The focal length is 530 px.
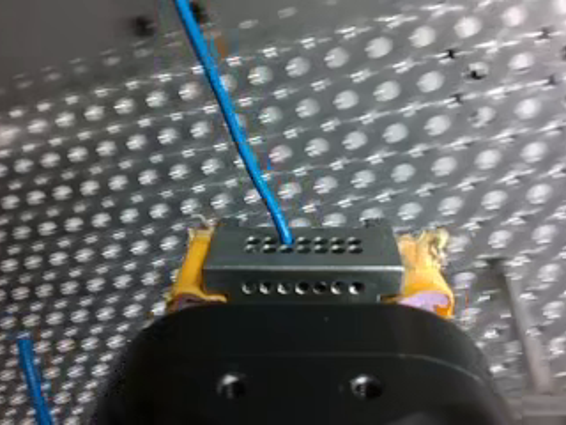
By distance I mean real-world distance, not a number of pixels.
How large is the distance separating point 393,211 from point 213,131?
10.4cm

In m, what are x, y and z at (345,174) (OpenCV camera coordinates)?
(0.032, -0.020, 0.270)

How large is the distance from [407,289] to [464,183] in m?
0.153

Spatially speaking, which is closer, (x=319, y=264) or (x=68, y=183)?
(x=319, y=264)

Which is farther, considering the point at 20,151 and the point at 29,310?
the point at 29,310

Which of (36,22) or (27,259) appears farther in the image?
(27,259)

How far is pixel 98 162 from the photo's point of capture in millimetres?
310

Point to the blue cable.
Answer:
(236, 133)

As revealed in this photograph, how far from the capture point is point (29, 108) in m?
0.312

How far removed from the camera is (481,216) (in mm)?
257

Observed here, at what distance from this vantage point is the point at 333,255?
0.384 feet

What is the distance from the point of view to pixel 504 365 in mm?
276

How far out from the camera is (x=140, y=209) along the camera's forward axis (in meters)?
0.312

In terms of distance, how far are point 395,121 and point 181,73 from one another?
0.372 ft

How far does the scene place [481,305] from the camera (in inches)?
10.62

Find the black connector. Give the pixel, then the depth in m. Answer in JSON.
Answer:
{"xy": [303, 254], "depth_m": 0.118}

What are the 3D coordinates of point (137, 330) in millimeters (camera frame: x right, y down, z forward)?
(-92, 75, 339)

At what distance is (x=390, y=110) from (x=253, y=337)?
0.196 meters

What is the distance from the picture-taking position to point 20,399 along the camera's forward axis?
0.388m
